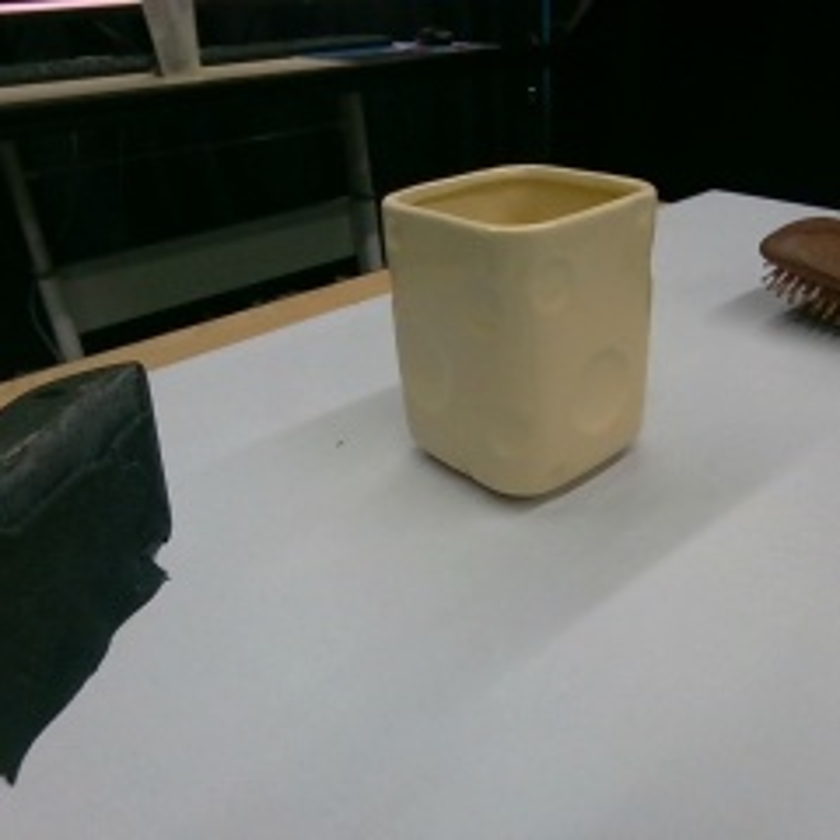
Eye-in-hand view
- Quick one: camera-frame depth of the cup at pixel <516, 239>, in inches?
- 9.5 in
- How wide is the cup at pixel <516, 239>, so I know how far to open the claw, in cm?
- 9.7 cm
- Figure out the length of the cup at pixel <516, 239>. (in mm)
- 139 mm
